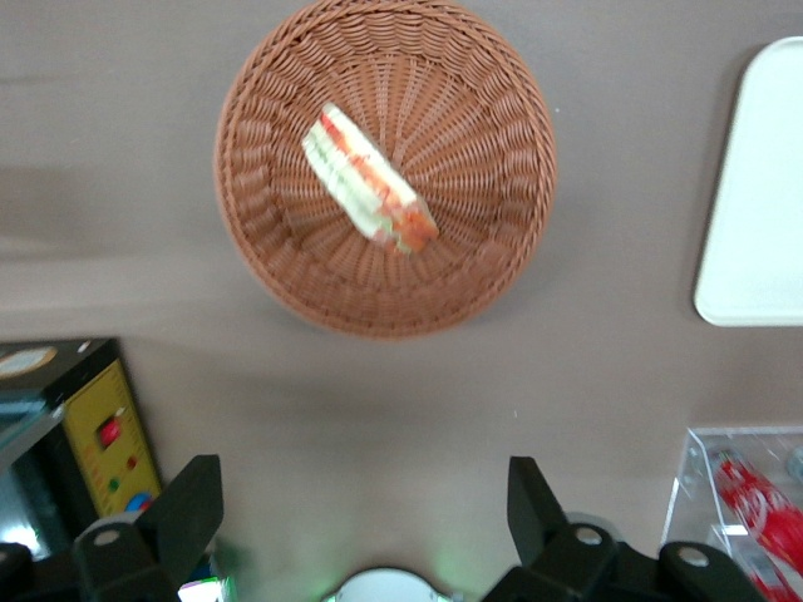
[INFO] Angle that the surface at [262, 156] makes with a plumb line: 34 deg
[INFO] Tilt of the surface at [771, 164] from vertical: 90 deg
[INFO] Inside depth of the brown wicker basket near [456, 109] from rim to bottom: 4 cm
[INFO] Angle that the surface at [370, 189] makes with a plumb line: 41 deg
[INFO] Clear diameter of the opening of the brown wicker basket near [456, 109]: 27 cm
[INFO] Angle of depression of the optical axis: 69 deg
